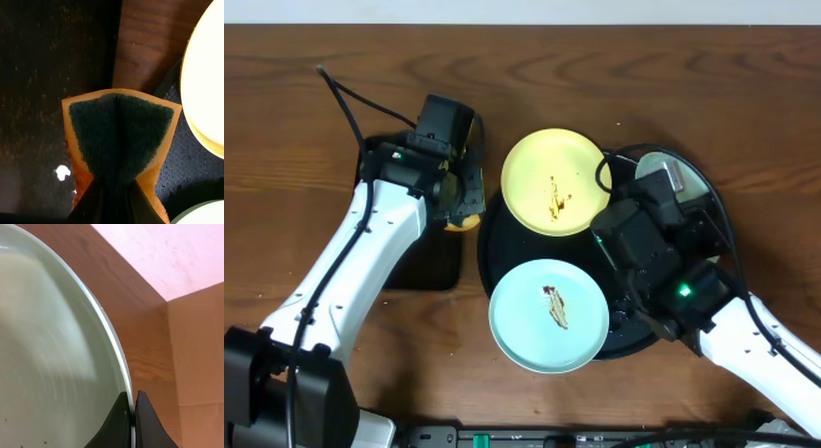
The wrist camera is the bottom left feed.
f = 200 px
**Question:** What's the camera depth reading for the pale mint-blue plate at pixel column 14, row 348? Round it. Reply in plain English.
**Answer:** From the viewpoint of this photo, the pale mint-blue plate at pixel column 14, row 348 is 13 cm away.

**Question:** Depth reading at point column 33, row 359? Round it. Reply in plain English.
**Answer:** Along the camera's viewing axis, point column 33, row 359 is 12 cm out.

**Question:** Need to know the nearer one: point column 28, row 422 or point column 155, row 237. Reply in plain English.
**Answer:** Of the two, point column 28, row 422 and point column 155, row 237, the one nearest the camera is point column 28, row 422.

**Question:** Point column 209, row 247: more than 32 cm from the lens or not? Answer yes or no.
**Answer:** yes

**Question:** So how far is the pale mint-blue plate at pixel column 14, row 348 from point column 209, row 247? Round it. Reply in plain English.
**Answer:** The straight-line distance between the pale mint-blue plate at pixel column 14, row 348 and point column 209, row 247 is 61 cm.

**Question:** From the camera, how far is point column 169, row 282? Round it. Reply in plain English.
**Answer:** The depth of point column 169, row 282 is 70 cm.

